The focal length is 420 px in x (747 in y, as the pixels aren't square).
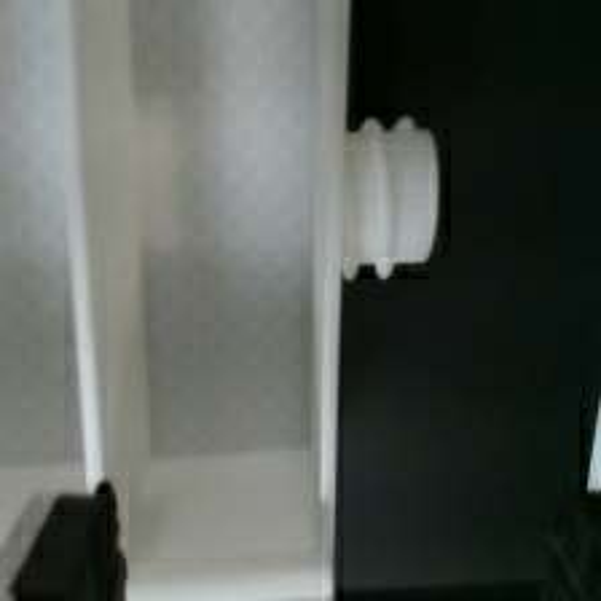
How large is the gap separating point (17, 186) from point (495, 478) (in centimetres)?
18.1

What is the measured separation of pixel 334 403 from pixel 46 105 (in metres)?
0.105

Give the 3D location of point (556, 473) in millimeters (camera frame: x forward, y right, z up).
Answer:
(170, 101, -40)

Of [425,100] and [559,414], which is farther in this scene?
[559,414]

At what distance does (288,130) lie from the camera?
13.9 cm

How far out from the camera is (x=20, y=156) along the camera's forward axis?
0.136 meters

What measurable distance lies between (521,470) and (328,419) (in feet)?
0.332

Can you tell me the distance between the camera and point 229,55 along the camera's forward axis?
134mm

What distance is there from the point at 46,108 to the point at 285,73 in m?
0.076

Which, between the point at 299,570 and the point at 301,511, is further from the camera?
the point at 301,511

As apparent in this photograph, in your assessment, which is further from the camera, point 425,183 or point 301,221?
point 301,221

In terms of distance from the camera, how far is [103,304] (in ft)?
0.371

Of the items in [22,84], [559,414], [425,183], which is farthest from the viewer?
[559,414]

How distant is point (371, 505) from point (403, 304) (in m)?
0.048

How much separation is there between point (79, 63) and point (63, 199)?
1.90 inches

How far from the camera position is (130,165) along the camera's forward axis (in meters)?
0.136

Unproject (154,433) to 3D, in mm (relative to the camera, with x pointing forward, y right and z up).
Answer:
(155, -55, -28)

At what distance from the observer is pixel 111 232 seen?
0.119 m

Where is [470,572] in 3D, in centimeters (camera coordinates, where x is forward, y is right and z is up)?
(17.5, 6.8, -6.4)

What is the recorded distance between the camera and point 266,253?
0.145m

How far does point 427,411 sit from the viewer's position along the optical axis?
0.531ft

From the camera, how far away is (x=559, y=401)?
16.4 cm

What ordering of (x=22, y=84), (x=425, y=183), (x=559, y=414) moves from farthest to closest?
(x=559, y=414) > (x=22, y=84) > (x=425, y=183)
